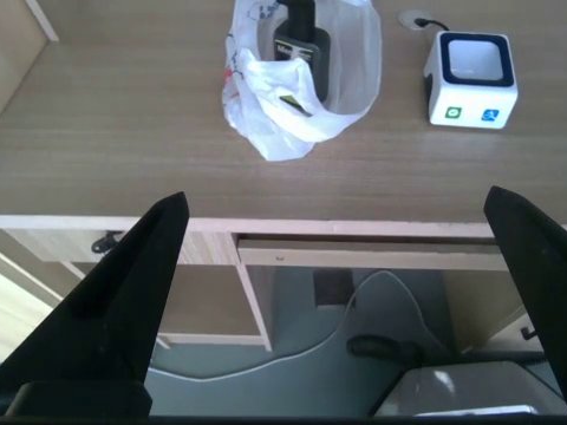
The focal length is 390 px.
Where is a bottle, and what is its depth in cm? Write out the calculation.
Location: (302, 40)
Endpoints: (274, 50), (330, 50)
Apparent span = 330 - 274 = 56 px
Actual span ≈ 6.5 cm
Depth = focal length · actual span / apparent span = 390 · 6.5 / 56 = 45.3 cm
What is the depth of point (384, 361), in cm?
100.6
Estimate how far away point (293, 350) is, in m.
1.02
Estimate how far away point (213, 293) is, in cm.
99.4
